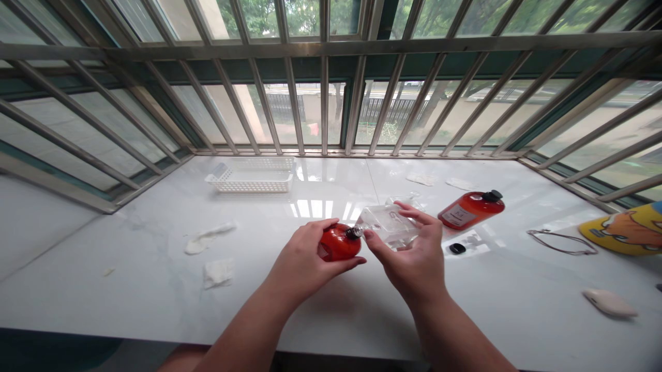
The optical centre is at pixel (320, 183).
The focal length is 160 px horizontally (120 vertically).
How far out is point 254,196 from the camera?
20.20 inches

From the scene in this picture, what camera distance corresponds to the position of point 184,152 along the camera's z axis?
2.352ft

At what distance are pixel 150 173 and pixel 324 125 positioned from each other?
0.691 metres

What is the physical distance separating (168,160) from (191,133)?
0.180 m

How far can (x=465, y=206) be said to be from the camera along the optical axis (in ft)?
1.159

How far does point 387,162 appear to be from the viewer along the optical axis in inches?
27.00

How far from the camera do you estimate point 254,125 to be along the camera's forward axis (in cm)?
203.4

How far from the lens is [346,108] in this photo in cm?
57.7

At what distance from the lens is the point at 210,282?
1.042ft

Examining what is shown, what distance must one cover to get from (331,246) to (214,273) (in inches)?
10.85

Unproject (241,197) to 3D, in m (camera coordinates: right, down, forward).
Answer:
(-0.253, 0.059, 0.513)

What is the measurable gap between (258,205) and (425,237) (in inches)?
16.42

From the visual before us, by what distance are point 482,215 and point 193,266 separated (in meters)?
0.642

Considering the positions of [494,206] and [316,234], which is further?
[494,206]

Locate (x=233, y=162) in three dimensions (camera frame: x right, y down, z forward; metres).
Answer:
(-0.321, -0.103, 0.585)

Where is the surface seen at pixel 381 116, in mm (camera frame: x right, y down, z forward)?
(208, -304, 542)

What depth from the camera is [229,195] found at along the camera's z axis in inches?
20.61

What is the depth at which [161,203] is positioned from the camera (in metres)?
0.512

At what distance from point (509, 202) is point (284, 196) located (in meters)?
0.973
